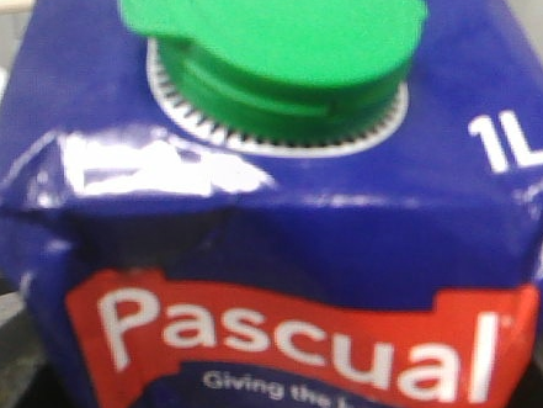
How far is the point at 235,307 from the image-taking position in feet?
0.21

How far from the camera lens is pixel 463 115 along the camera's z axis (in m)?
0.06

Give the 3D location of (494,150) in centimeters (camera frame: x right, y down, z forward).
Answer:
(2.2, -0.5, 5.9)

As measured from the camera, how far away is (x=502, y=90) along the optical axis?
64 mm

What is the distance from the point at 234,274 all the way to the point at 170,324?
0.035 feet

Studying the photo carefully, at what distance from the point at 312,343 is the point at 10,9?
371 mm

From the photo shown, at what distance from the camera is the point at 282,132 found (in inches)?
2.27

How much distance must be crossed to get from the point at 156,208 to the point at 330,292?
0.063ft

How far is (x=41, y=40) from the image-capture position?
69 millimetres

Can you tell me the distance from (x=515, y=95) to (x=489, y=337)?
0.03 meters

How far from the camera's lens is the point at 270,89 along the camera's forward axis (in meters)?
0.06

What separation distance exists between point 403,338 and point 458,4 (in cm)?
4.0

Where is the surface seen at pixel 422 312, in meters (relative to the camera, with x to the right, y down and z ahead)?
(0.015, 0.011, 0.062)

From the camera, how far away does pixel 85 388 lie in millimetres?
73

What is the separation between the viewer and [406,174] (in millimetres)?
57

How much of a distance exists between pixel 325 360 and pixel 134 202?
0.03 m

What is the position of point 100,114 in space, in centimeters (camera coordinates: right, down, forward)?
(-1.7, -0.9, 6.1)

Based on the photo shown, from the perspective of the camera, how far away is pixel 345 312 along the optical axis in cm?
6.3
